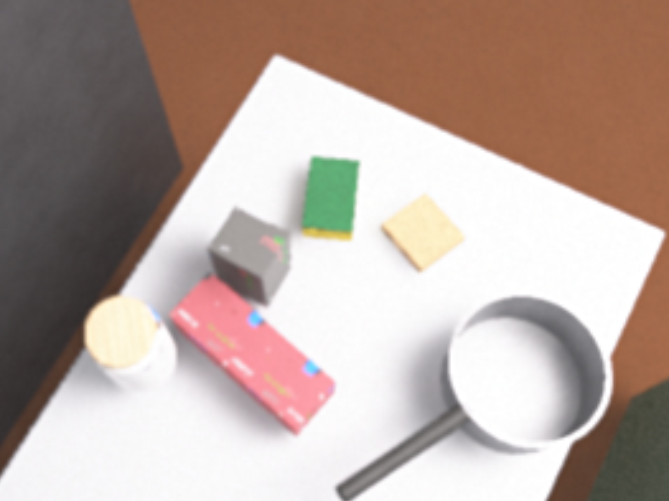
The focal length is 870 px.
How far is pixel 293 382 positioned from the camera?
99.1 centimetres

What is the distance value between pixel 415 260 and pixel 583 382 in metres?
0.238

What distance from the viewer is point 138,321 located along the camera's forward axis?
94.3 cm

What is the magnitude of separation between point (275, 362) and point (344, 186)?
0.821 ft

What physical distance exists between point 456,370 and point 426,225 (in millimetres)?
182

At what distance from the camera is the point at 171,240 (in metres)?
1.122

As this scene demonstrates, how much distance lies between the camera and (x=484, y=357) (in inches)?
42.44

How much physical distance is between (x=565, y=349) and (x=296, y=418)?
342 millimetres

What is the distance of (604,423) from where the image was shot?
173.9 centimetres

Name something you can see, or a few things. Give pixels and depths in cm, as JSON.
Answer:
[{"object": "sponge", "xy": [331, 199], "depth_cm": 110.4}, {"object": "pot", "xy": [510, 385], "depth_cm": 106.8}]

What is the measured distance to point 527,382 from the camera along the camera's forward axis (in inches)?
42.10

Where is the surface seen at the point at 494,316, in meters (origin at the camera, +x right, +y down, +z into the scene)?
(0.191, 0.080, 1.083)

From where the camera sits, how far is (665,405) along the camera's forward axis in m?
1.515

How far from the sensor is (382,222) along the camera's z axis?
3.649 feet

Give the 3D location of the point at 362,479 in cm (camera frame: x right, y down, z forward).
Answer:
(2.7, 23.5, 91.2)
